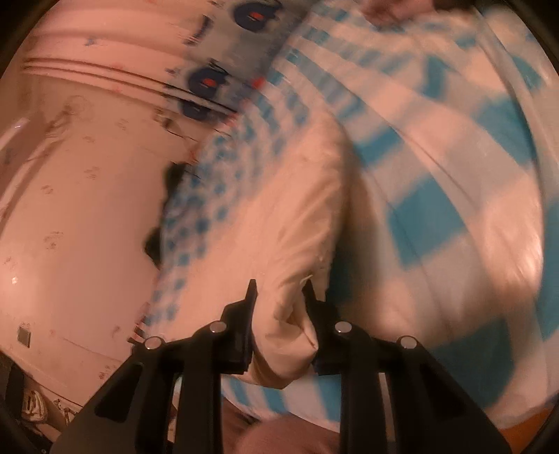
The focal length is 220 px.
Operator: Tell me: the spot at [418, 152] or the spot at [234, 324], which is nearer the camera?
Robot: The spot at [234, 324].
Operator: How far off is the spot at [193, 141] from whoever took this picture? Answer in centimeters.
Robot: 122.2 centimeters.
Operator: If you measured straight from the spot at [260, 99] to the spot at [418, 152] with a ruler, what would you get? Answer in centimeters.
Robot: 74.7 centimeters.
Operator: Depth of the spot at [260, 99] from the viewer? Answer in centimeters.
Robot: 71.1 centimeters.
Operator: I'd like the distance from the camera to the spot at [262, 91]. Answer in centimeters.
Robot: 70.4 centimeters.
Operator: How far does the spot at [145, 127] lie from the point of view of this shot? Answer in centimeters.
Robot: 113.4 centimeters.
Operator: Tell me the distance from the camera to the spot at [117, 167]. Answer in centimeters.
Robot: 107.0 centimeters.
